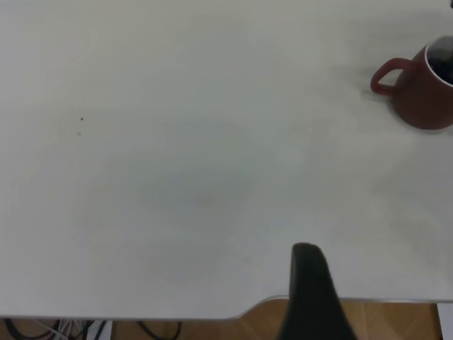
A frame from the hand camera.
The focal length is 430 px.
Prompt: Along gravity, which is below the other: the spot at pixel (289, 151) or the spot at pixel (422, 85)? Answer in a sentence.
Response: The one that's lower is the spot at pixel (289, 151).

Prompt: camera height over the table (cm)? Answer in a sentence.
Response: The lens's height over the table is 46.6 cm.

